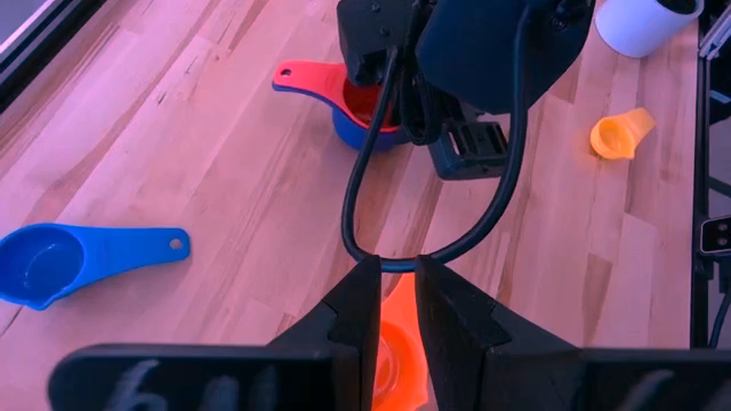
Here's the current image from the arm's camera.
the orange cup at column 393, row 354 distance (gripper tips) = 22.5 cm
